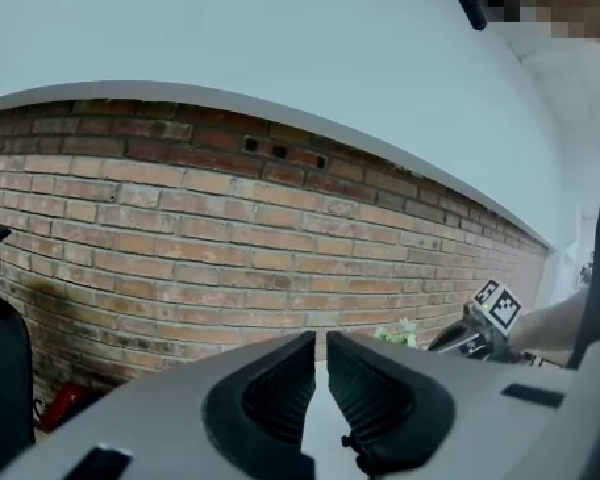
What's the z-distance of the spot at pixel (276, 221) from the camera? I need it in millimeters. Around 527 mm.
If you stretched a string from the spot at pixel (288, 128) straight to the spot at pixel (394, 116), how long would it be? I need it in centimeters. I get 28.0 cm.
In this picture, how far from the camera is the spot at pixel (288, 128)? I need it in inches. Estimated at 19.6 in.
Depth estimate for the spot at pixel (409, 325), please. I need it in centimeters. About 56.7 cm from the camera.
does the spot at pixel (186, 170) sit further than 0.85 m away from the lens No
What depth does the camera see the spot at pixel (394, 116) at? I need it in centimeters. The spot at pixel (394, 116) sits about 42.1 cm away.
